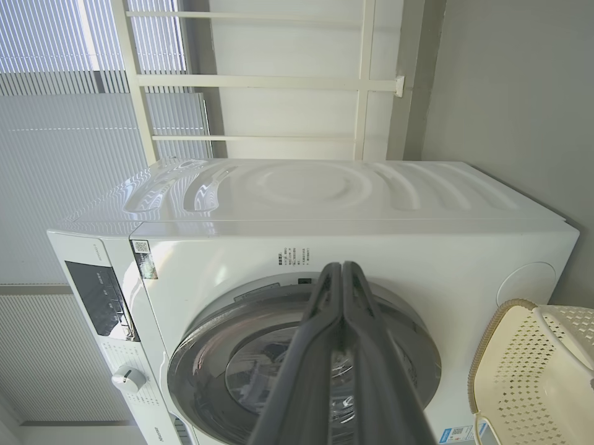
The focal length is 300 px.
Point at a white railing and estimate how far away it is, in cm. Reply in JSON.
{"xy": [361, 84], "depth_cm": 100.0}
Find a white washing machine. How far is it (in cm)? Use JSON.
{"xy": [197, 252], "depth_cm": 40.9}
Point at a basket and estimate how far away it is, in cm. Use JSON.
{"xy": [573, 387], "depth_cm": 49.5}
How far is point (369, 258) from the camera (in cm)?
43.1
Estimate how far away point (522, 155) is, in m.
0.586
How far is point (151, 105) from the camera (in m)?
1.006
